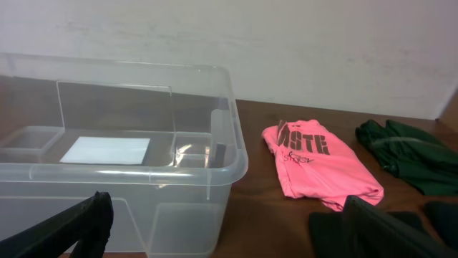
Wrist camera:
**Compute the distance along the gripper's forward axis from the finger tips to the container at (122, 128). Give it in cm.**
31.7 centimetres

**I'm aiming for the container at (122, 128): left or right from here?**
left

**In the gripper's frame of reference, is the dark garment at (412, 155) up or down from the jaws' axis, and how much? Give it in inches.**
down 5.3 inches

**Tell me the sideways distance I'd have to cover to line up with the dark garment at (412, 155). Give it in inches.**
right 12.4 inches

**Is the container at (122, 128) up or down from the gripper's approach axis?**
down

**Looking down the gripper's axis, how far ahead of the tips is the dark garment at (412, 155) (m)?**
0.268 metres

